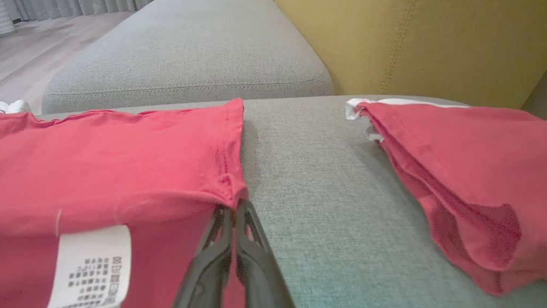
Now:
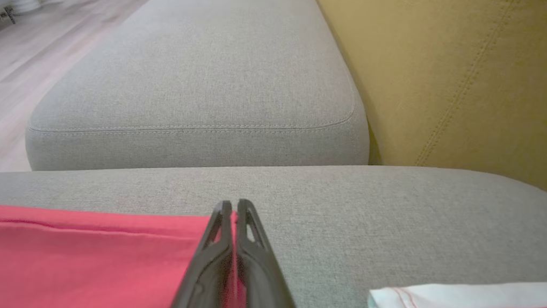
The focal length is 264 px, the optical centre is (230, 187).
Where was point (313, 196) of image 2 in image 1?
[301, 100]
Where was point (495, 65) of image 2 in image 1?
[416, 22]
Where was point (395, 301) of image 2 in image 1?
[361, 100]
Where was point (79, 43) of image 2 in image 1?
[59, 60]
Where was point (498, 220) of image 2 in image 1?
hidden
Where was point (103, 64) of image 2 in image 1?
[111, 47]
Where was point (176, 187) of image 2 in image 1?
[198, 103]
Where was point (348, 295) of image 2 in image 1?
[334, 130]
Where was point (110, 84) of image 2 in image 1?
[122, 58]
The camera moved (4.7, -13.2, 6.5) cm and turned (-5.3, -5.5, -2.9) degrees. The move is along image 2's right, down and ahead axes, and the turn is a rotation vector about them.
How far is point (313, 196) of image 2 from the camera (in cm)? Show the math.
Match in image 1: (301, 100)
Lens distortion: small
Without the rotation = (301, 100) rotated by (5.3, 5.5, 2.9) degrees = (337, 73)
Parallax in y = 73 - 196 = -123 px
Pixels from centre = 73 - 187 = -114 px
Depth = (focal length · move down - pixels from centre · move ahead) / parallax = (264 · (-13.2) - (-114) · 6.5) / (-123) = (-3484.8 - (-741)) / (-123) = -2743.8 / (-123) = 22.3 cm
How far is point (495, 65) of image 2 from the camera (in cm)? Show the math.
Match in image 1: (416, 22)
Lens distortion: too large to triangulate
Depth by eye ≈ 24.9 cm
